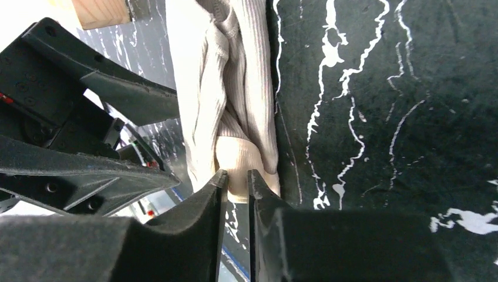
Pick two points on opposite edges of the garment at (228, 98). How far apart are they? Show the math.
Physical size ≈ 5.7 cm
Endpoints: (178, 103), (272, 94)
Apparent size = √((272 - 178)² + (103 - 94)²) = 94 px
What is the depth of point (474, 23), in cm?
6.8
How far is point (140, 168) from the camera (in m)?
0.157
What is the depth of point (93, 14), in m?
0.249
